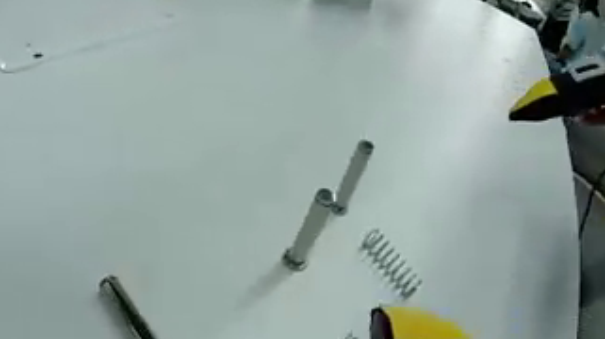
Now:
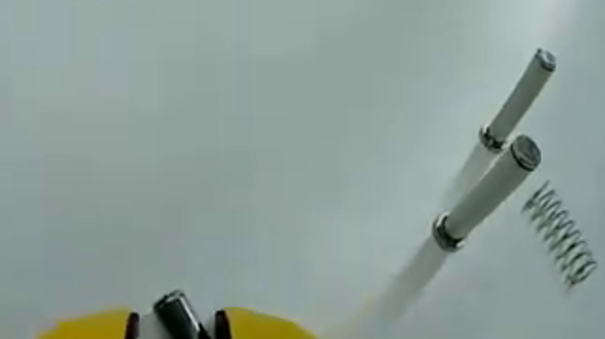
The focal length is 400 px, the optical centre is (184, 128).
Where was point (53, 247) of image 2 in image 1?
[24, 256]
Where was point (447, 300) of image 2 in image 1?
[290, 302]
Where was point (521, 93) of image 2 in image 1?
[353, 168]
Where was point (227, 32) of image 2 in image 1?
[148, 133]
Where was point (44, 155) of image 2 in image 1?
[19, 201]
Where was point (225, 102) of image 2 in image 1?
[142, 178]
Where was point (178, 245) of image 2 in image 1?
[106, 259]
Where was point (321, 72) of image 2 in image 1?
[210, 162]
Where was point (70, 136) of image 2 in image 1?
[37, 191]
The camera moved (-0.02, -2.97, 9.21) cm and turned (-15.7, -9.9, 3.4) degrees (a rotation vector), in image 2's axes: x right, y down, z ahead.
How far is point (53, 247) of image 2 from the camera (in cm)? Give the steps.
Match in image 1: (24, 256)
Lens distortion: too large to triangulate
Depth ≈ 14.6 cm
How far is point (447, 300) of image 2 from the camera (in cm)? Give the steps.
Match in image 1: (290, 302)
Lens distortion: too large to triangulate
Depth ≈ 11.9 cm
